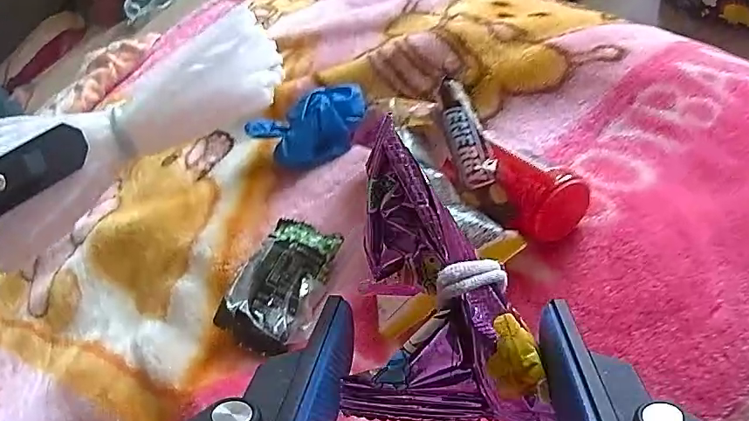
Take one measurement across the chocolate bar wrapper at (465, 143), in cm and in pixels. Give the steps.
Actual size ≈ 5.3 cm
Edge pixels: (442, 83), (483, 187)
Size in pixels = √((483 - 442)² + (187 - 83)²) = 112 px
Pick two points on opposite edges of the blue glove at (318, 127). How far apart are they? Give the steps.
Actual size ≈ 6.9 cm
Edge pixels: (273, 152), (366, 102)
Size in pixels = √((366 - 273)² + (152 - 102)²) = 106 px
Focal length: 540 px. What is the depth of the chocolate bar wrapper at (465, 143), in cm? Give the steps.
Depth = focal length · actual size / size in pixels = 540 · 5.3 / 112 = 25.6 cm
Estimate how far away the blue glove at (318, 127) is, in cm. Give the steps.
Depth = focal length · actual size / size in pixels = 540 · 6.9 / 106 = 35.2 cm
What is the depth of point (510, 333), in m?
0.108
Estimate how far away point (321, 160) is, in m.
0.336
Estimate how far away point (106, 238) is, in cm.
35.0
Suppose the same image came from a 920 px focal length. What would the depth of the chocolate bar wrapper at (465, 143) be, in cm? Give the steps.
Depth = focal length · actual size / size in pixels = 920 · 5.3 / 112 = 43.5 cm
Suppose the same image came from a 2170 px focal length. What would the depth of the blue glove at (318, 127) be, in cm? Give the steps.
Depth = focal length · actual size / size in pixels = 2170 · 6.9 / 106 = 141.3 cm
